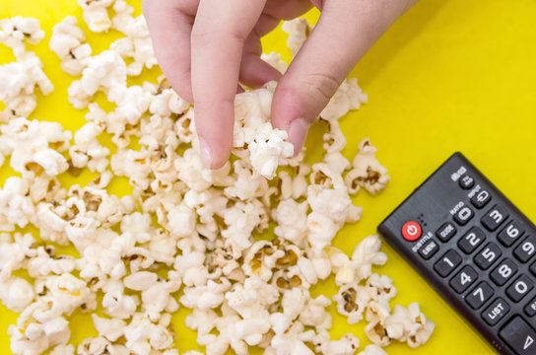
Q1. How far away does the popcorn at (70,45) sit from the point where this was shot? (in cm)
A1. The camera is 37.0 cm from the popcorn at (70,45).

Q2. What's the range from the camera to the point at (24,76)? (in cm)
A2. Around 36.3 cm.

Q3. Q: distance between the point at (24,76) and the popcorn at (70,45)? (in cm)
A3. Straight line: 2.3 cm.

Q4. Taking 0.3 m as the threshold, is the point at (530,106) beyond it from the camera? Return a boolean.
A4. true

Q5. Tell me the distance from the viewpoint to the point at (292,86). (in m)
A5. The depth is 0.304 m.

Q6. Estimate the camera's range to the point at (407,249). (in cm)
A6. 34.1 cm or so.

